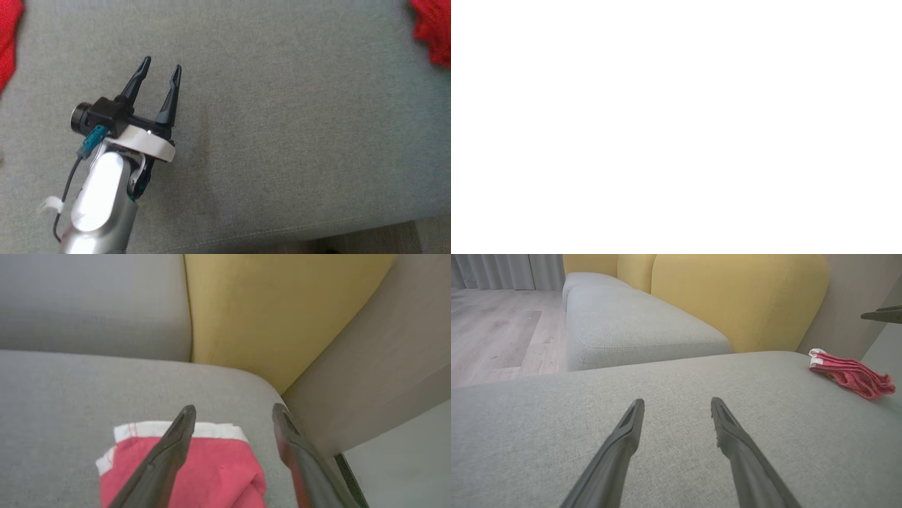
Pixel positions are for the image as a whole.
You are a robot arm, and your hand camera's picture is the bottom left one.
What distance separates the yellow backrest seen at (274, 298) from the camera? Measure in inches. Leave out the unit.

13.0

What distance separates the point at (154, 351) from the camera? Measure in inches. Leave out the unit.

17.3

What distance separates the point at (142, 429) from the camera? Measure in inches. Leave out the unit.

6.9

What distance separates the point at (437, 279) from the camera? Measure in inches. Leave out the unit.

11.7

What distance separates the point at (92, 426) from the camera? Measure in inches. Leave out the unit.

8.2

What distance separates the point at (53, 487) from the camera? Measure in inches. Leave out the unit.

6.3

